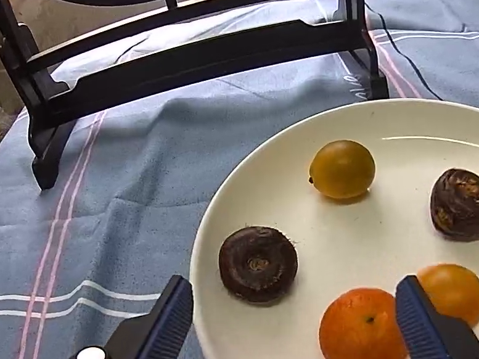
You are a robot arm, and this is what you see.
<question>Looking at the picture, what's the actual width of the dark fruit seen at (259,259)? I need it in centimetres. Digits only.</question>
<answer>4.2</answer>
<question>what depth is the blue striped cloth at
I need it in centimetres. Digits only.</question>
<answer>23.6</answer>
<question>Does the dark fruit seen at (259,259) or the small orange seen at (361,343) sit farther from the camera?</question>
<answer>dark fruit</answer>
